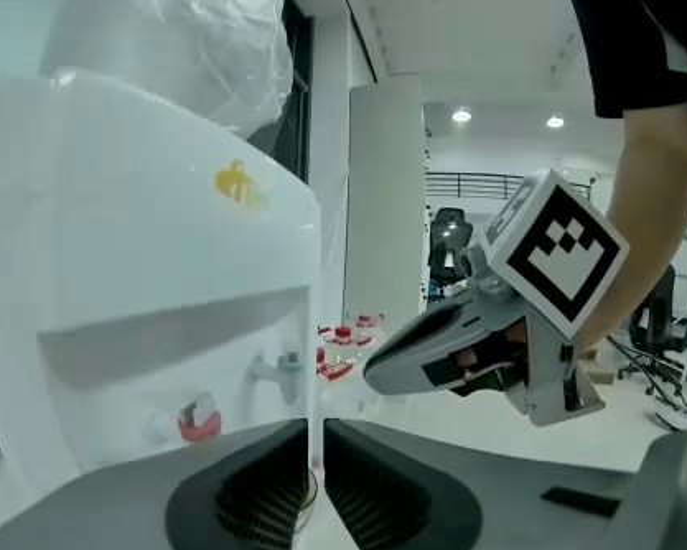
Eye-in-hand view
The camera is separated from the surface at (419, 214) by 1.36 metres.
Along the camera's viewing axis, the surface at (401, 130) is 1.37 metres out.
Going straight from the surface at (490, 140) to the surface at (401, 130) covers 6.40 metres.
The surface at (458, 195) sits 6.76 metres from the camera.
